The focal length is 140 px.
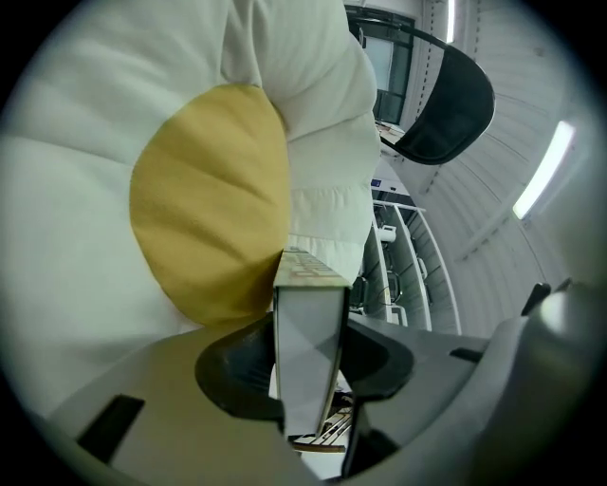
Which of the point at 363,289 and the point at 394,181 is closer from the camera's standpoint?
the point at 363,289

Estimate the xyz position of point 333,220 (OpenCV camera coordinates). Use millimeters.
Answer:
(96, -70, 456)

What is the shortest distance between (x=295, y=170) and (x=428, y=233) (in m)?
2.242

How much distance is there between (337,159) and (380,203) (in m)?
2.063

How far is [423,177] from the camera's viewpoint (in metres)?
2.802

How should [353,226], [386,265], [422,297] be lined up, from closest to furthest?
[353,226] < [422,297] < [386,265]

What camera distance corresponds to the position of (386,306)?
3.752 feet

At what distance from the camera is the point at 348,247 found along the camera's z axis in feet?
1.754

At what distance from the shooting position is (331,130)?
10.89 inches

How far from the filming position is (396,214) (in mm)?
1864

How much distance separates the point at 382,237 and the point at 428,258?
2.641 ft

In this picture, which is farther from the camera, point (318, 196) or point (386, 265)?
point (386, 265)

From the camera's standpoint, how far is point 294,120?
0.207 meters

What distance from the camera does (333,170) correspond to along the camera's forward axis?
14.53 inches

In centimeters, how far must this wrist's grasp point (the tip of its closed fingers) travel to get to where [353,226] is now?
44.6

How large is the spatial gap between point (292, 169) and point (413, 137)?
0.493 meters

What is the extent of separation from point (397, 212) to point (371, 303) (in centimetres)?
136.1

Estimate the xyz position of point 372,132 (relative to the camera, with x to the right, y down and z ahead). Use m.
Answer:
(0.200, -0.321, 0.334)

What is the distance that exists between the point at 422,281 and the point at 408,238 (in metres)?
0.579

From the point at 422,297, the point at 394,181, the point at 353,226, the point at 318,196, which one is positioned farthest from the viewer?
the point at 394,181

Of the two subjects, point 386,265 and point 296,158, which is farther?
point 386,265

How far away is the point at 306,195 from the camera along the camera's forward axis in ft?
1.311

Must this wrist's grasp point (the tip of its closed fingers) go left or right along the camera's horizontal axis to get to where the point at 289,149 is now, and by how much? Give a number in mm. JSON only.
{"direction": "left", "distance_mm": 39}

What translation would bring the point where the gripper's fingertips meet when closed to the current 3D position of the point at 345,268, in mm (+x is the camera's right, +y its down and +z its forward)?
(153, 47, 421)

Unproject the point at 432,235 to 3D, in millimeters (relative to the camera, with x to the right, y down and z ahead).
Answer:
(1793, -87, 1606)

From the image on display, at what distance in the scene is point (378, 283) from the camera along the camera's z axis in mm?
1367

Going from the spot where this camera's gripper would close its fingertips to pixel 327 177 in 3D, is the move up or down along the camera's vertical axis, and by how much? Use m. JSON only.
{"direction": "up", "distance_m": 0.237}
